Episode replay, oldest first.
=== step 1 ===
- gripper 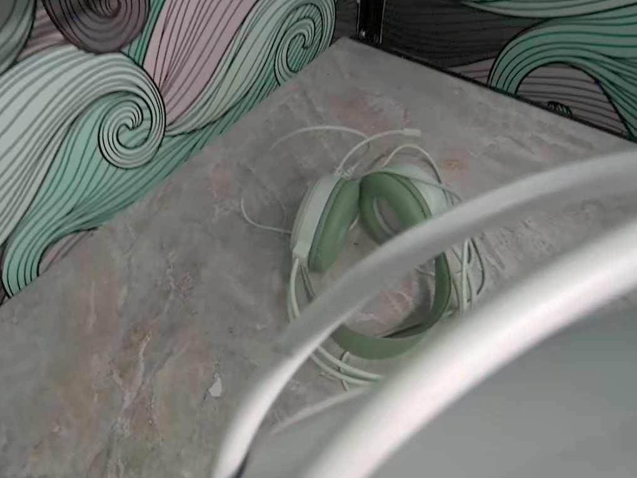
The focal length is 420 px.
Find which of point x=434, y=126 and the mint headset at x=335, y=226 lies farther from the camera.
point x=434, y=126
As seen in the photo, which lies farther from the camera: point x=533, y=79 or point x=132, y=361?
point x=533, y=79
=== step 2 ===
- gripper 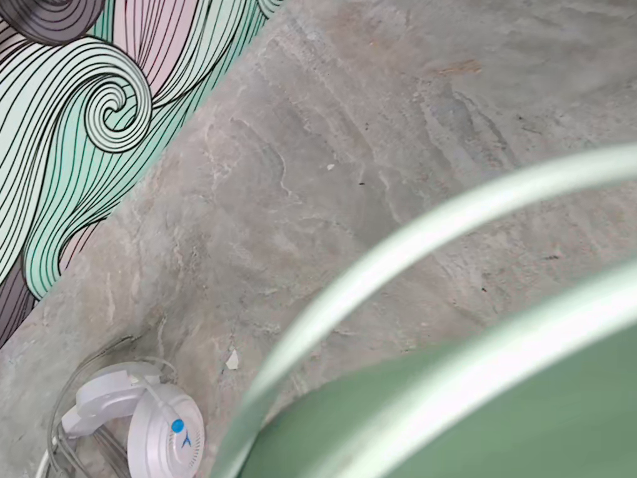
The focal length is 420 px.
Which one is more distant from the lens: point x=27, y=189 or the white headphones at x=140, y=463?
point x=27, y=189
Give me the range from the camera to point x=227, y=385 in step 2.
44 cm
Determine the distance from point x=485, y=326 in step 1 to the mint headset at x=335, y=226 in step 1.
42 cm
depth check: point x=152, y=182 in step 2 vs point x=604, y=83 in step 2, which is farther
point x=152, y=182 in step 2
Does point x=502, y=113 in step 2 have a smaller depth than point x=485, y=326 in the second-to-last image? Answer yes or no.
no
